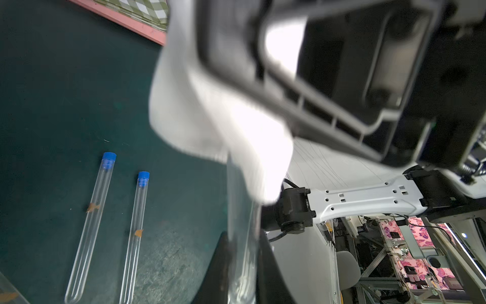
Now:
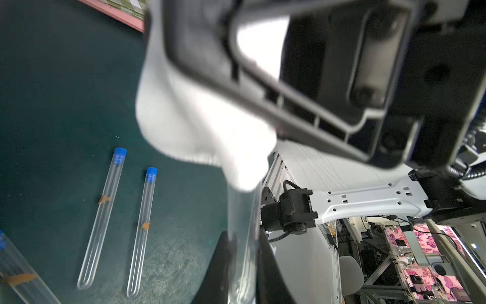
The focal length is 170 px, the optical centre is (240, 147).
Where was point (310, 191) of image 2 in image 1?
[308, 190]
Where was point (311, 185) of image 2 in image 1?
[309, 184]
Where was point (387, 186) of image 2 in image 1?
[384, 185]
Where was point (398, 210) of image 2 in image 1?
[395, 209]
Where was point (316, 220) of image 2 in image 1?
[314, 219]
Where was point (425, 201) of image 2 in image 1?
[420, 200]
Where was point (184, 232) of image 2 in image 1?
[179, 237]
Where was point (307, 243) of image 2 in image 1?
[305, 241]
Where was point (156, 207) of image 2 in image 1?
[149, 213]
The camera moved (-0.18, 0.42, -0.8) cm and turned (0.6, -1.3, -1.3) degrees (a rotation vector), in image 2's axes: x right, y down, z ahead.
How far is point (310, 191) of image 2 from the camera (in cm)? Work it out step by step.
Match in image 1: (308, 190)
Lens distortion: small
Corrected for the turn = (308, 190) rotated by (-0.6, 1.3, 1.3) degrees = (312, 194)
Shift in y = 194 - 191 = 3 px, too small to triangulate
Depth ≈ 37.9 cm
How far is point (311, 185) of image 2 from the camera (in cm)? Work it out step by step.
Match in image 1: (309, 184)
Lens distortion: small
Corrected for the turn = (309, 184) rotated by (-0.6, 1.3, 1.3) degrees = (313, 188)
Shift in y = 188 - 185 = 3 px, too small to triangulate
Depth ≈ 71.4 cm
